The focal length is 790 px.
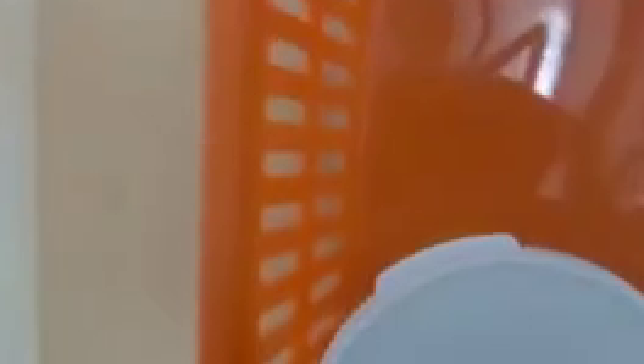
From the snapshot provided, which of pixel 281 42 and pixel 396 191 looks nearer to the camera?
pixel 281 42

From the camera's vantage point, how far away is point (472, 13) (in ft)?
0.465

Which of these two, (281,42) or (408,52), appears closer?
(281,42)

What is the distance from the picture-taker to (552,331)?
79 mm

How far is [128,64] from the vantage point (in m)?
0.149

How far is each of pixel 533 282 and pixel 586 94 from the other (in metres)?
0.071

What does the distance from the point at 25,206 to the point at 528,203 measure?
92 mm

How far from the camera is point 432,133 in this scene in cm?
14.4

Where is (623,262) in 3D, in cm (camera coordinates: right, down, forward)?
(5.6, 1.5, 14.1)

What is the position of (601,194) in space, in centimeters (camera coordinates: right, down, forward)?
(5.1, 0.2, 14.0)

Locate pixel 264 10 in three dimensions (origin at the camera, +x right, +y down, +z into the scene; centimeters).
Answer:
(-0.7, -2.2, 10.7)

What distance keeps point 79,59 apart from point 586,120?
91mm

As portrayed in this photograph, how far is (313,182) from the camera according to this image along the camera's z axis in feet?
0.415

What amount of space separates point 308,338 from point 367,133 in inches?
1.55

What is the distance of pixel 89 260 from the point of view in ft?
0.499

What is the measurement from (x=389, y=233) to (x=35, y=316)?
0.068m

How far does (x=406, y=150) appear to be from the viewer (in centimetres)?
14.4

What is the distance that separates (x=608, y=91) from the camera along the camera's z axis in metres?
0.140

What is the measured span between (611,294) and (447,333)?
0.017 m

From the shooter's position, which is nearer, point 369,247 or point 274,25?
point 274,25

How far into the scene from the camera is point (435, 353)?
3.17 inches
